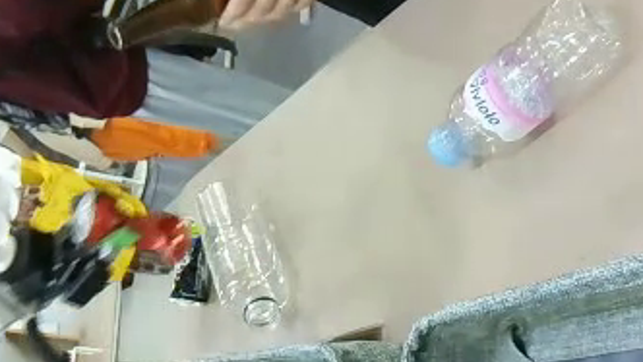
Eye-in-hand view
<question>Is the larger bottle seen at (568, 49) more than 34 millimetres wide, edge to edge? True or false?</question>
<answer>True.</answer>
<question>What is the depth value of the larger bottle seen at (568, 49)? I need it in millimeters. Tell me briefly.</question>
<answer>Approximately 417 millimetres.</answer>
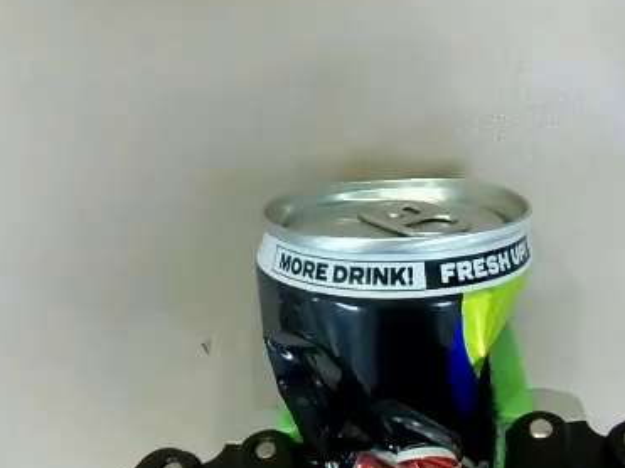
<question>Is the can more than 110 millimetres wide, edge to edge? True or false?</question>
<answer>False.</answer>
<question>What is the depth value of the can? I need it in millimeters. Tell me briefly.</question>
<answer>Approximately 100 millimetres.</answer>
